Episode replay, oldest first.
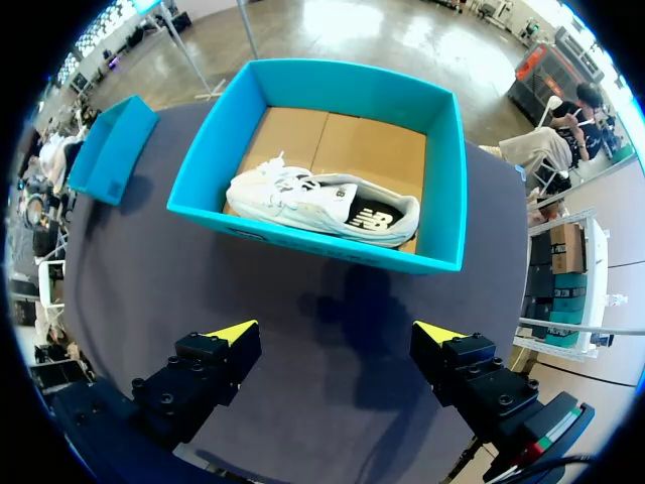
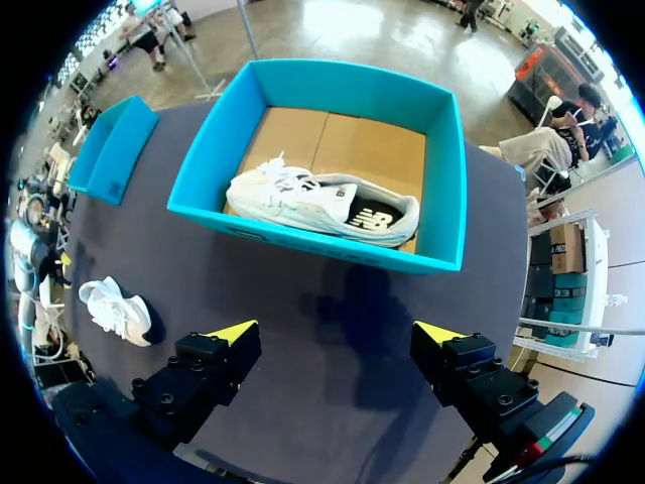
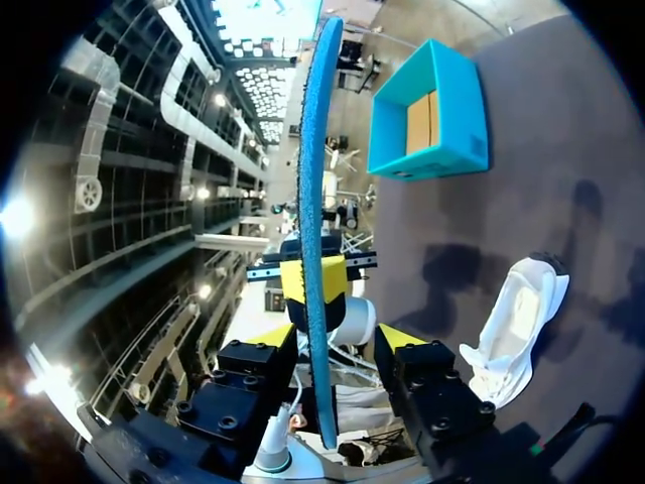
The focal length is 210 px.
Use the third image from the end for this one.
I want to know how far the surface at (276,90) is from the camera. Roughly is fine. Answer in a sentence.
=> The distance between the lens and the surface at (276,90) is 0.33 metres.
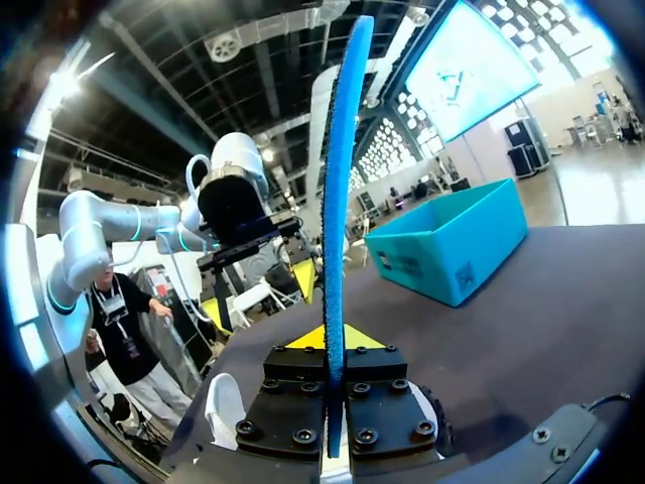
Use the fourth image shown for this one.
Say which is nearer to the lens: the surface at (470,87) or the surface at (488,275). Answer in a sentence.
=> Depth-wise, of the surface at (470,87) and the surface at (488,275), the nearer is the surface at (488,275).
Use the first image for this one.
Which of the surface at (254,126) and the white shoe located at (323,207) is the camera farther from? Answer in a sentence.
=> Comparing the white shoe located at (323,207) and the surface at (254,126), the more distant object is the surface at (254,126).
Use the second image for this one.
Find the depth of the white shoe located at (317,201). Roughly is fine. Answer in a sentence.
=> The distance between the lens and the white shoe located at (317,201) is 0.25 metres.
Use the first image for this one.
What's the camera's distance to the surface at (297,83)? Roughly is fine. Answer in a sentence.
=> The estimated depth of the surface at (297,83) from the camera is 0.31 metres.
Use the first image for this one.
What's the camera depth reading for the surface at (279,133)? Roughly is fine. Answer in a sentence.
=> The distance from the camera to the surface at (279,133) is 0.37 metres.
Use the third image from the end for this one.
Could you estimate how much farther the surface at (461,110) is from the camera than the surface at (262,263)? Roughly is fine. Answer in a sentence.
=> With the surface at (262,263) set to zero depth, the surface at (461,110) sits at 1.01 metres.
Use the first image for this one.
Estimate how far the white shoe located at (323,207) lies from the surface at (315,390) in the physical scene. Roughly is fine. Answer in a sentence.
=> Measured point to point, the surface at (315,390) and the white shoe located at (323,207) are 0.31 metres apart.
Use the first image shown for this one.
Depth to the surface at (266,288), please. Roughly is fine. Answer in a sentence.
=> The image puts the surface at (266,288) at a depth of 0.34 metres.
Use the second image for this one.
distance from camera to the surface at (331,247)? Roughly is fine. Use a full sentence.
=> The camera's distance to the surface at (331,247) comes out to 0.23 metres.
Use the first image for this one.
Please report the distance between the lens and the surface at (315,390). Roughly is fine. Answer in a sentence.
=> The distance from the camera to the surface at (315,390) is 0.31 metres.
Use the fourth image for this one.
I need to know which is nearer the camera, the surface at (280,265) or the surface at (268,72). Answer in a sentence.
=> Between the surface at (280,265) and the surface at (268,72), the one closer to the camera is the surface at (280,265).
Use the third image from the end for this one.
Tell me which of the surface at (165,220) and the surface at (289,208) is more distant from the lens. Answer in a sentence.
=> Measured from the camera, the farther of the surface at (165,220) and the surface at (289,208) is the surface at (165,220).
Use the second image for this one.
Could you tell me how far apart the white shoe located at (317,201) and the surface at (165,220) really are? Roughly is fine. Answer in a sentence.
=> Measured point to point, the white shoe located at (317,201) and the surface at (165,220) are 0.37 metres apart.
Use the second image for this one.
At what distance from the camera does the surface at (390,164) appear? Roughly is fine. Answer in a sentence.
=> Looking through the camera, the surface at (390,164) is about 0.37 metres away.
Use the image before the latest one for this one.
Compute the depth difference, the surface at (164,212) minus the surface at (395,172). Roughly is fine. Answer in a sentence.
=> Taking the surface at (395,172) as the reference, the surface at (164,212) is farther away by 3.85 metres.
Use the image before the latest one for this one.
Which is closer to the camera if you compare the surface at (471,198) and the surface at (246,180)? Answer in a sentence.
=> Of the surface at (471,198) and the surface at (246,180), nearest the camera position is the surface at (471,198).
